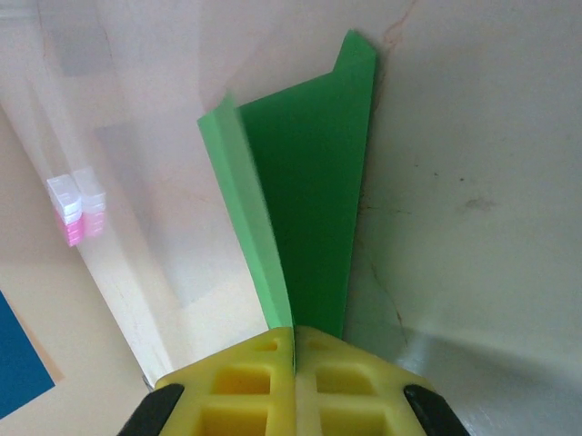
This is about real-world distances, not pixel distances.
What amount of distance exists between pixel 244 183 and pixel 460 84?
8.3cm

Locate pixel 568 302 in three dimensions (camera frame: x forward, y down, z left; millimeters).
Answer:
(70, 17, -55)

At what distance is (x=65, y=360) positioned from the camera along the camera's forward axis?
627mm

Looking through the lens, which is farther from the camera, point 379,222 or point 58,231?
point 58,231

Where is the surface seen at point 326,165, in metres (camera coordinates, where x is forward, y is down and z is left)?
(0.088, -0.013, -0.009)

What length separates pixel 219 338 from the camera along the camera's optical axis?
0.244 m

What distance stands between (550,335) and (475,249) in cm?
2.3

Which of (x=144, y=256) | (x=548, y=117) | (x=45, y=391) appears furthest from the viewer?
(x=45, y=391)

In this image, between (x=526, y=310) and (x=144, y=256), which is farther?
(x=144, y=256)

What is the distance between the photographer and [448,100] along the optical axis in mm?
71

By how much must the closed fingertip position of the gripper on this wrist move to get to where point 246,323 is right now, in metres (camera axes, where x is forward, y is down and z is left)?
(0.103, 0.025, 0.025)

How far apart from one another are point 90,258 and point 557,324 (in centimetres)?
61.6

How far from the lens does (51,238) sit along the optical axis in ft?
2.085

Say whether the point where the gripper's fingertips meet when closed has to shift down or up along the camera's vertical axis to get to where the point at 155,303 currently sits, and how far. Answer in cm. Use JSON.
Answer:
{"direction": "down", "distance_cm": 5.0}

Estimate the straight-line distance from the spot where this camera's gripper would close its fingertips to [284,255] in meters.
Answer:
0.024

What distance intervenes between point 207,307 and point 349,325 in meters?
0.132

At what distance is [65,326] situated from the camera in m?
0.633

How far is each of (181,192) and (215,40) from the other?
9.0 cm

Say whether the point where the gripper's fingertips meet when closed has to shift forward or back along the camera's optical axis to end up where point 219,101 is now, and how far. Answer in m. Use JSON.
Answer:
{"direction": "forward", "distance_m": 0.035}

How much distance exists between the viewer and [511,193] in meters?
0.070

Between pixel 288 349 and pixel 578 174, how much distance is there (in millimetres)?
64

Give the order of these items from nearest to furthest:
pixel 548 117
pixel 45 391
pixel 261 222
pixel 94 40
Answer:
pixel 548 117, pixel 261 222, pixel 94 40, pixel 45 391

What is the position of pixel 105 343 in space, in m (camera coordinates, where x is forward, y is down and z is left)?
(0.667, 0.237, 0.345)

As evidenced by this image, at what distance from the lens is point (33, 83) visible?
34.9cm

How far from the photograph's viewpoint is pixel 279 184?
92 millimetres

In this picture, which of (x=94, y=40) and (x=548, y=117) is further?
(x=94, y=40)

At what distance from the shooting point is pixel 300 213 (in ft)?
0.310
